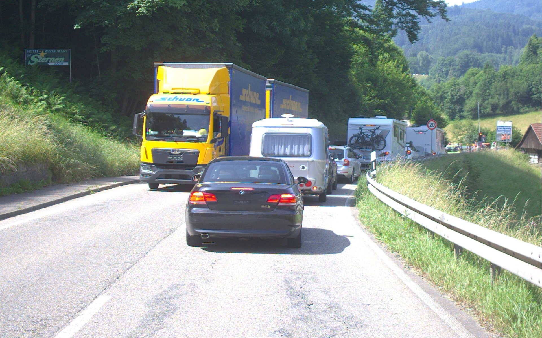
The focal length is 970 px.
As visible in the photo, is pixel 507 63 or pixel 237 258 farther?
pixel 237 258

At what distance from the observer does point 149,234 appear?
642 inches

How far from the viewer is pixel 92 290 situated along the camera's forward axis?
33.1 ft

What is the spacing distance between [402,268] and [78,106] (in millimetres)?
30644

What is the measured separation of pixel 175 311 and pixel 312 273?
330cm

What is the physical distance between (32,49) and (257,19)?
39.5ft

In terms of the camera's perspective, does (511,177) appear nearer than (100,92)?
No

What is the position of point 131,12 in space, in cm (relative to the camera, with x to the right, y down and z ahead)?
(-605, -670, 4254)

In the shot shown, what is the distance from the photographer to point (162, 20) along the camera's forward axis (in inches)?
1817

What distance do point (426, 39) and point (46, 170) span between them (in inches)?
2198

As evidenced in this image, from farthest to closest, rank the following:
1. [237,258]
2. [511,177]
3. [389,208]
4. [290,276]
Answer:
1. [511,177]
2. [389,208]
3. [237,258]
4. [290,276]

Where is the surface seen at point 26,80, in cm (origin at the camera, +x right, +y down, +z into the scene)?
(-1019, -354, 4068)

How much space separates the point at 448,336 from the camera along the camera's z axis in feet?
26.5

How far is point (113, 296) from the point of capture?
31.7 feet

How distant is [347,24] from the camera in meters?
69.9

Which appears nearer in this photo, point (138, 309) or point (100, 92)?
point (138, 309)

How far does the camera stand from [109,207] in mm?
22650

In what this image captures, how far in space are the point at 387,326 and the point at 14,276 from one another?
4.79 meters

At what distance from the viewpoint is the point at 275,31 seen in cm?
5007

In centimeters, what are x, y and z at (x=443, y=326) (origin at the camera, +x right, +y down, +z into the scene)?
(153, 140, 850)

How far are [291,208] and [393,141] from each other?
34535mm

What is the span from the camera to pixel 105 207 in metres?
22.4

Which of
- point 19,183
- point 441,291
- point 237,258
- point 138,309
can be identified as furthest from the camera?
point 19,183
